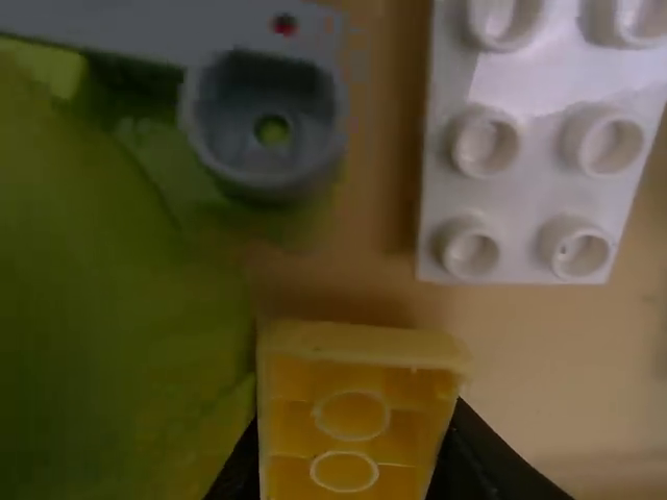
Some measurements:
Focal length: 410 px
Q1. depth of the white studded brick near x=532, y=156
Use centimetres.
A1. 5.8 cm

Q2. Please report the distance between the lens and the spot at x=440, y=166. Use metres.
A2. 0.061 m

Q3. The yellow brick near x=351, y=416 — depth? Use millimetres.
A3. 67 mm

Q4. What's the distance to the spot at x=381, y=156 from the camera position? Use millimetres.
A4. 70 mm

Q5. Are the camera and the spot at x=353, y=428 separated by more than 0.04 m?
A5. yes

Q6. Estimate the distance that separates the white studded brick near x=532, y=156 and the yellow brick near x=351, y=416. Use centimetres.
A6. 4.9 cm

